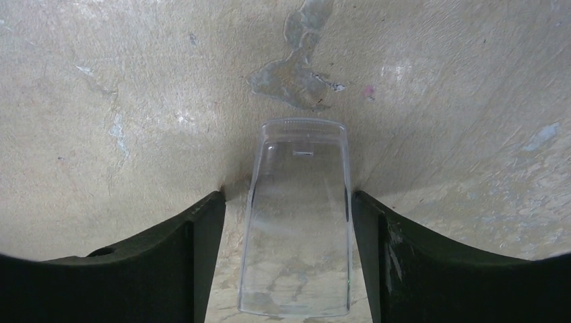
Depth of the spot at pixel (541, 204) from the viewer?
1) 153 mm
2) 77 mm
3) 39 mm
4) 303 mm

1

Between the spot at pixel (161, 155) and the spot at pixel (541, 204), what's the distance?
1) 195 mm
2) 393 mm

1

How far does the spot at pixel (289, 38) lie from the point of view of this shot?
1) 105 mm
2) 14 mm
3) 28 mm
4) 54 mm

1

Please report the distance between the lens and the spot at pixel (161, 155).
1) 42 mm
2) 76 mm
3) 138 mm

3

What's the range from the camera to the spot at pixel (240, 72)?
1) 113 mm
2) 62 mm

1

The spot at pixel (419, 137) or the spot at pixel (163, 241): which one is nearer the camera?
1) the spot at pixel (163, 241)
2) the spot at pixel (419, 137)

1

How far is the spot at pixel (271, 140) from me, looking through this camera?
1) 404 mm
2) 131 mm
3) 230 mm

2

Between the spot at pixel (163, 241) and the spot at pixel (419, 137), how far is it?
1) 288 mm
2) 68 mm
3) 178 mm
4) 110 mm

4

